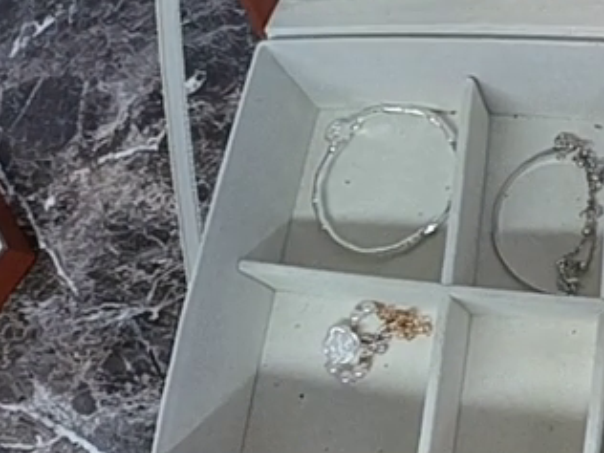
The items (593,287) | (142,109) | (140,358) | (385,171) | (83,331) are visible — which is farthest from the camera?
(142,109)

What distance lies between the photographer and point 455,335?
0.22 m

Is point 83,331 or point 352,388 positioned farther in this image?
point 83,331

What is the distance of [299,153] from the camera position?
0.28m

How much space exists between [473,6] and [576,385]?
0.461 feet

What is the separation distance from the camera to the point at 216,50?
1.119ft

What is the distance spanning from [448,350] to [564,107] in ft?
0.34

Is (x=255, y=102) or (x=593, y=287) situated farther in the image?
(x=255, y=102)

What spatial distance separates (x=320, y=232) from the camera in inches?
10.93

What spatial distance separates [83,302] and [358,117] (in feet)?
0.56

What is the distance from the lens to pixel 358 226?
27.0cm

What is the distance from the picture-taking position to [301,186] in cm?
28.7

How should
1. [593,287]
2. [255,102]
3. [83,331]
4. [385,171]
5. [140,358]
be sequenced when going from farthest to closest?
[83,331], [140,358], [385,171], [255,102], [593,287]

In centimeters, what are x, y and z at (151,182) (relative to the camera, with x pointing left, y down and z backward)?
(7.8, -2.2, -33.2)

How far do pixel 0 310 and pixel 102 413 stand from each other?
101 mm

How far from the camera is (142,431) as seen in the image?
293mm

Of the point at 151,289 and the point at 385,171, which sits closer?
the point at 385,171

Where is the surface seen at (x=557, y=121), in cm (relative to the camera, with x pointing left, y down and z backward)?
(-10.2, -4.2, -24.6)

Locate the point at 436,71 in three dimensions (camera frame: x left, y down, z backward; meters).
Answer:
(-0.050, -0.058, -0.239)

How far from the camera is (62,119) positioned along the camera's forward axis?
379 mm

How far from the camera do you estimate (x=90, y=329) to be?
323 mm

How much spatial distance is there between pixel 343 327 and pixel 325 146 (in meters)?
0.08

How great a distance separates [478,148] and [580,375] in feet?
0.31
